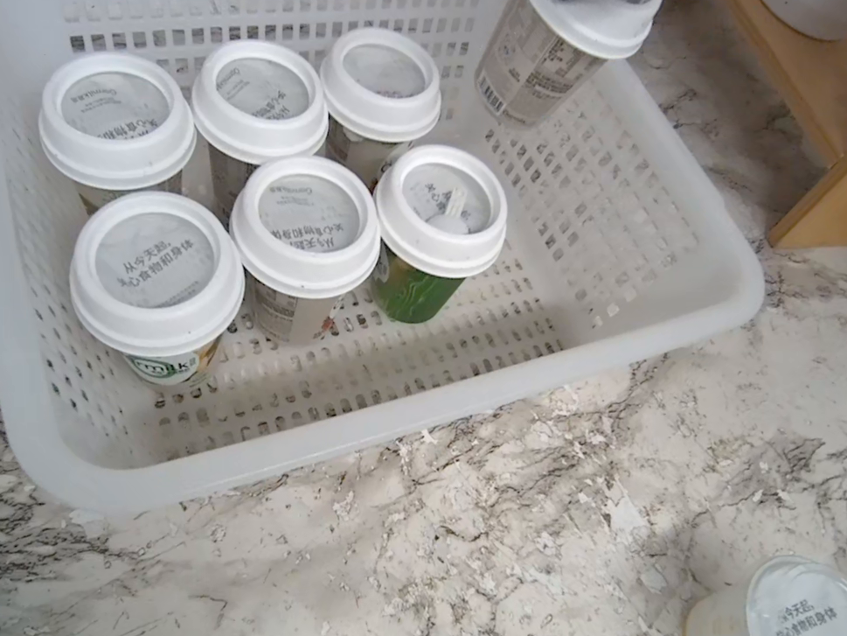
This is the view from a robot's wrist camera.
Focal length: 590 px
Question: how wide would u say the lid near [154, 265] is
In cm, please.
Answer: Roughly 6.7 cm.

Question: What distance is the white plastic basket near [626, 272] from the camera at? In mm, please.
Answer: I'd estimate 331 mm.

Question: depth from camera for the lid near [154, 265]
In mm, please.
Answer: 245 mm.

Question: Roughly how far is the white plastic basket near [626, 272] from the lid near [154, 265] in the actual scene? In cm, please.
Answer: Close to 25.1 cm.

